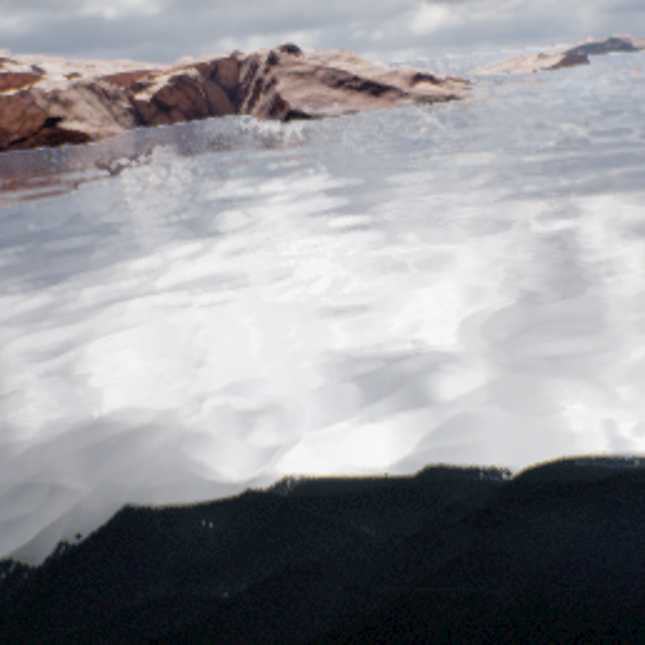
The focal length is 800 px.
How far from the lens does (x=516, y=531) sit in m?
14.6

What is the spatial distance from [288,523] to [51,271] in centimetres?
2571

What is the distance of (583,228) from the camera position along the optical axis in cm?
3468

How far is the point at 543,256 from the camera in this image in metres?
31.2

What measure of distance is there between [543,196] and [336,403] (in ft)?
85.4

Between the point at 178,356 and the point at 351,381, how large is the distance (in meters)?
6.16

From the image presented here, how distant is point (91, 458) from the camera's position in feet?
62.6

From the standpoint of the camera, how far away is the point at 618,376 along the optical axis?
2011cm

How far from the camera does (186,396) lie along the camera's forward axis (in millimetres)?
21828

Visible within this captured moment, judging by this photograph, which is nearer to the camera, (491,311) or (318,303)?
(491,311)

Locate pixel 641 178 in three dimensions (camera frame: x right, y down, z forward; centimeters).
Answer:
(1811, -820, 4407)

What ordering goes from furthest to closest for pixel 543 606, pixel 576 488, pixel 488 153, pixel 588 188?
pixel 488 153, pixel 588 188, pixel 576 488, pixel 543 606

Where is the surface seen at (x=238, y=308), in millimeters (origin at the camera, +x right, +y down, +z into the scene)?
(-2967, -570, 28905)

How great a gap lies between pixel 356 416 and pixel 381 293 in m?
9.91

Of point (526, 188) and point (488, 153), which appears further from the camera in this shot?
point (488, 153)

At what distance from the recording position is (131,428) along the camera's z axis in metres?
20.3

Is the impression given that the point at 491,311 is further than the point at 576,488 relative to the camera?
Yes

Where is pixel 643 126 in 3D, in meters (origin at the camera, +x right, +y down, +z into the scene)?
(27.40, -16.77, 65.76)

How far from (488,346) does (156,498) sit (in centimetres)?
1047

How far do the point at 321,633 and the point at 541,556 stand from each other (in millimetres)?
3964

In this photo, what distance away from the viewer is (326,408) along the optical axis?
20.2 metres

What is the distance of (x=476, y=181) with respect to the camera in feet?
160

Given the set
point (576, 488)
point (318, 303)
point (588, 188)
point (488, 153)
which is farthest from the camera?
point (488, 153)
